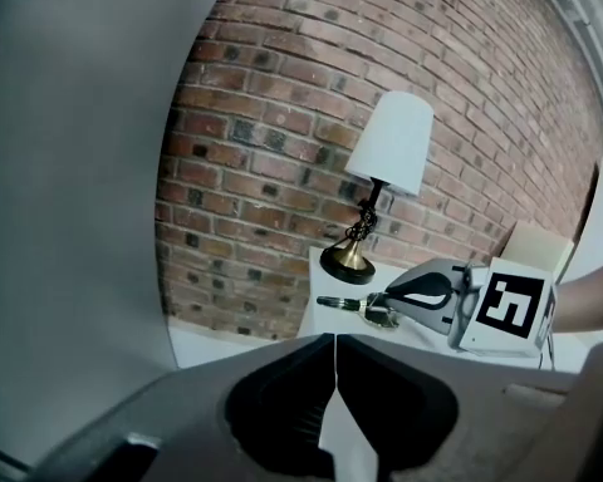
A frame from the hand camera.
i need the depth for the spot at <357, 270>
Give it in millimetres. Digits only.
386
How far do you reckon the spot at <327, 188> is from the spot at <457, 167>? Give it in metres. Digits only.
0.394
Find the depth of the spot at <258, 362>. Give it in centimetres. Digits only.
7.5
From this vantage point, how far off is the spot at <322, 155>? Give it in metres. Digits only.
0.417
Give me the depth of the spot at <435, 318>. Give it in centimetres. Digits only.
17.6
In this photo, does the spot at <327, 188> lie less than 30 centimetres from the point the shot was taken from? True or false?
false
